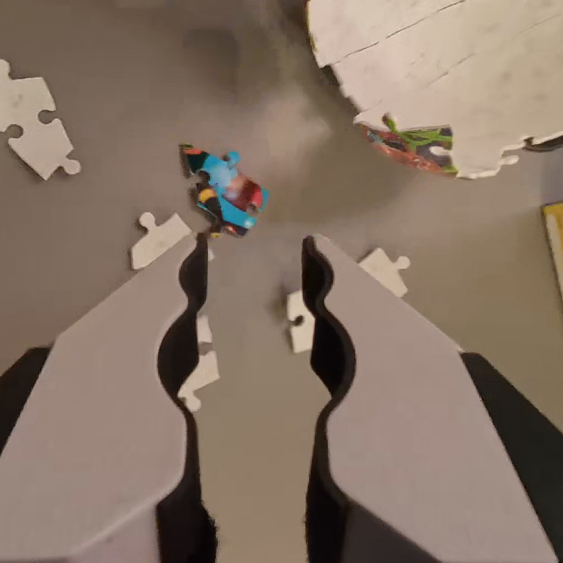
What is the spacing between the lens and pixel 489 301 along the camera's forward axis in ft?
0.936

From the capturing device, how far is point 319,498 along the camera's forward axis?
3.12 inches

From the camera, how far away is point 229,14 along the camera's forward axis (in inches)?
9.36

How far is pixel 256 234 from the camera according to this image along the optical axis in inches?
9.28

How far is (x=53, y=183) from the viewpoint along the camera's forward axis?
0.204 m

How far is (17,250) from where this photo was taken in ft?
0.646

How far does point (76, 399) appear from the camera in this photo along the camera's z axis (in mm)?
82

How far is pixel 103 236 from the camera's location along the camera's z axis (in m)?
0.210
